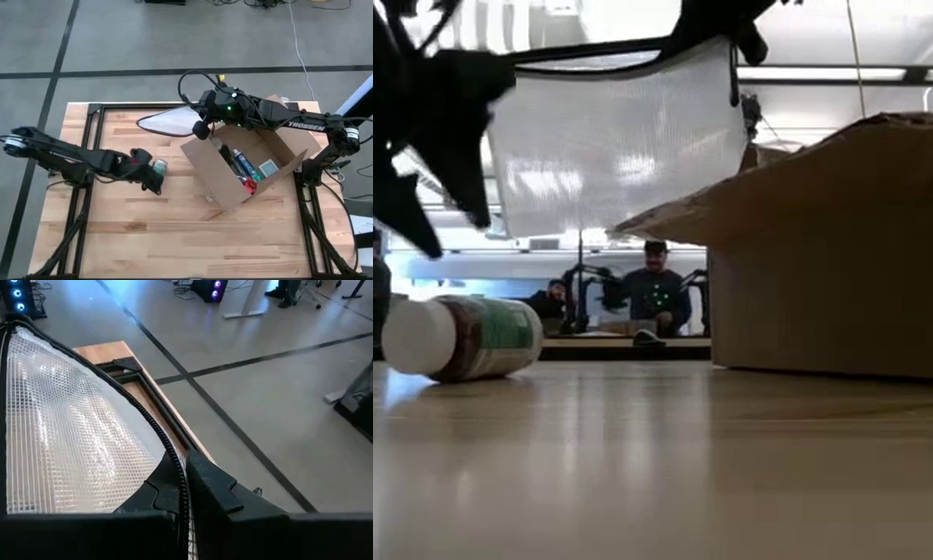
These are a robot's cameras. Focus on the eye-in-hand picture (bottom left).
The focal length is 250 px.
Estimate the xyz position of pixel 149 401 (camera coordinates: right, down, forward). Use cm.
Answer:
(-9.0, -4.4, 60.2)

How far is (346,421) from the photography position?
2.257m

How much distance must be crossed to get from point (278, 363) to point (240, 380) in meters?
0.630

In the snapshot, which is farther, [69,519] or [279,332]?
[279,332]

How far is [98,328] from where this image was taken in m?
2.491

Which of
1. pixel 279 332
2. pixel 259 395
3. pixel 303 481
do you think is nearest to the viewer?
pixel 303 481

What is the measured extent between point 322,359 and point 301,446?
4.941 feet

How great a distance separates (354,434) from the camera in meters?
2.155

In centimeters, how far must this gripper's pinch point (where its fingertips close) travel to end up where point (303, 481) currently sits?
180.2

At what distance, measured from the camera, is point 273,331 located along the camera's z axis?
322.8 cm

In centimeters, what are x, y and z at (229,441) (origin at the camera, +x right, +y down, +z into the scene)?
(29.7, 15.0, 181.2)

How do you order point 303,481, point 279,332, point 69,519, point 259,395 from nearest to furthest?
1. point 69,519
2. point 303,481
3. point 259,395
4. point 279,332

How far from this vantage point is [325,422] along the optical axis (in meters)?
2.188

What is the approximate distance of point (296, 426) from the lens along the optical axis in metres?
2.071

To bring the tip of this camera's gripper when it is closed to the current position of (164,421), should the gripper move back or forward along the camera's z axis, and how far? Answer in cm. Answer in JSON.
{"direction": "forward", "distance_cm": 45.8}

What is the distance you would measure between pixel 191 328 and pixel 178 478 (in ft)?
9.854

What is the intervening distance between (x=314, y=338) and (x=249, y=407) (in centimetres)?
186.2

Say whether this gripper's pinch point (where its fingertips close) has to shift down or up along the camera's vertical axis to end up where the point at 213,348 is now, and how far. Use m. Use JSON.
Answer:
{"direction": "up", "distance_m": 0.773}

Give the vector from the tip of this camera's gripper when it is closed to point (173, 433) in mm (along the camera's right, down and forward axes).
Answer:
(-29, 11, 439)

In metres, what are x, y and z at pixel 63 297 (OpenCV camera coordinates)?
(-1.442, -1.434, 2.809)

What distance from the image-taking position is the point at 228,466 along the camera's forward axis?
1.652 metres

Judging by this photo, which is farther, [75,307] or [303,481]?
[75,307]

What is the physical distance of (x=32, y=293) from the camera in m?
2.182

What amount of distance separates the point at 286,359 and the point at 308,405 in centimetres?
70.6

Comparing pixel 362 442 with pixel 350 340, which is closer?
pixel 362 442

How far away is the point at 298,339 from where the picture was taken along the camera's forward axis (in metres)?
3.214

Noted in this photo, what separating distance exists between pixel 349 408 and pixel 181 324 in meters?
1.885
